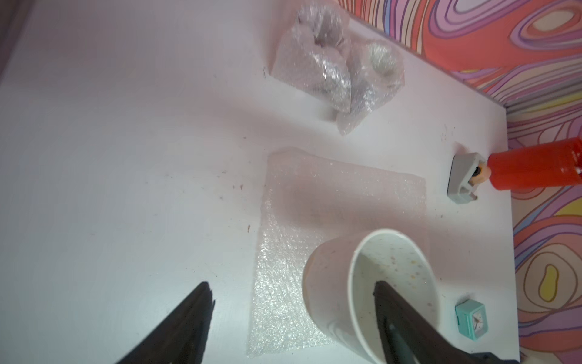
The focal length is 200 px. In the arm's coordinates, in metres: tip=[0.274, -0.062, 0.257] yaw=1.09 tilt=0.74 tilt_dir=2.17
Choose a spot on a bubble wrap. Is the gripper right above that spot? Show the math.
Bubble wrap: pixel (326, 199)
Going straight down, the gripper lands at: (230, 240)
Error right in the picture ≈ 0.168 m
Error up in the picture ≈ 0.062 m
Picture right, in the arm's axes = (cos(yaw), sin(yaw)) = (cos(1.09), sin(1.09)) = (0.462, 0.887)
Picture up, in the arm's axes = (-sin(yaw), cos(yaw)) = (-0.887, 0.462)
Move = error right * picture right + error up * picture up = 0.168 * (0.462, 0.887) + 0.062 * (-0.887, 0.462) = (0.023, 0.178) m
Target = tip + move = (0.274, -0.062) + (0.023, 0.178) = (0.297, 0.116) m
Distance to move = sqrt(0.023^2 + 0.178^2) = 0.179 m
Lined up (within 0.02 m)? 0.179 >= 0.02, so no
